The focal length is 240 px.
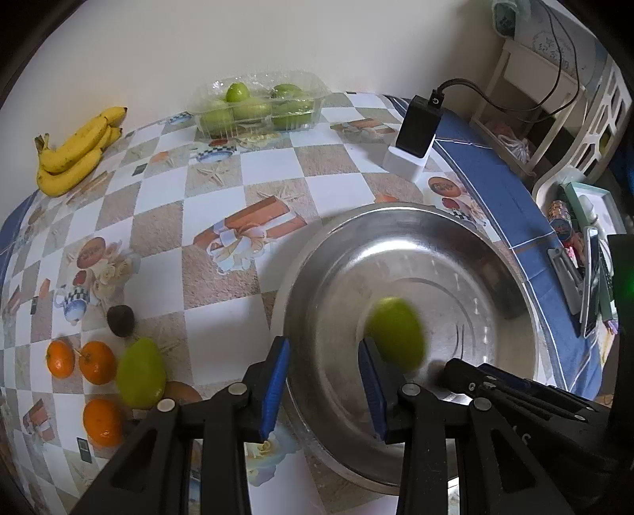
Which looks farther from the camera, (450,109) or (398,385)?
(450,109)

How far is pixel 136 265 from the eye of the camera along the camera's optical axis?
0.182 meters

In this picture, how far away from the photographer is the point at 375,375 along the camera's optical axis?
0.292 feet

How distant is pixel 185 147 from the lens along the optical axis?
10.17 inches

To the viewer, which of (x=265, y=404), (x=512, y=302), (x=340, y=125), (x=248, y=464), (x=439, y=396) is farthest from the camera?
(x=340, y=125)

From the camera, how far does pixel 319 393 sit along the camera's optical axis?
150 millimetres

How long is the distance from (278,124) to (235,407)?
318mm

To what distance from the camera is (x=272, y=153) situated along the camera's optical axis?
0.851 ft

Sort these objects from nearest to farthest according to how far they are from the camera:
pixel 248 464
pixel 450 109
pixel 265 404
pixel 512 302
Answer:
pixel 265 404
pixel 248 464
pixel 512 302
pixel 450 109

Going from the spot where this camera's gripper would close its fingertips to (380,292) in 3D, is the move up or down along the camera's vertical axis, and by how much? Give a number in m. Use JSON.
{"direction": "up", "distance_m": 0.024}

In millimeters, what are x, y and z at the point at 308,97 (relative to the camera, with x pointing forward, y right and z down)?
(238, -15, -223)

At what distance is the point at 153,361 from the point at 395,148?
0.313m

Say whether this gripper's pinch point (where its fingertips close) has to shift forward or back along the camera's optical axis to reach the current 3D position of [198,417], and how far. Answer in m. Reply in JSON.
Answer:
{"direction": "back", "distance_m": 0.067}

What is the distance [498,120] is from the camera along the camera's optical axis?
0.395 metres

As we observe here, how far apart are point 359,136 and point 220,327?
11.65 inches

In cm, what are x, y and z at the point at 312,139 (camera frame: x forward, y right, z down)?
(28.0, -1.1, -18.1)

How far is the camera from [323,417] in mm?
138

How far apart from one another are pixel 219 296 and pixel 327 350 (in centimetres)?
9.3

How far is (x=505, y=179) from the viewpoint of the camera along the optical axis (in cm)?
31.4

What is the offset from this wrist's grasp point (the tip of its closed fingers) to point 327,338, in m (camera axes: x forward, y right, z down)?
(0.043, 0.005, 0.008)

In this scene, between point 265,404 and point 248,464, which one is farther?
point 248,464

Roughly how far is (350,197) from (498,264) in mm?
166

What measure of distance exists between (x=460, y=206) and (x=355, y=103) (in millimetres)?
262

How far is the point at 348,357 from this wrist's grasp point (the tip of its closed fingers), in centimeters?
4.9

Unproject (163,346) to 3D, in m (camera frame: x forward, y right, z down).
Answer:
(0.157, -0.124, 0.053)

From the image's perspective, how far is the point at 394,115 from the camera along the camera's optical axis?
1.133ft
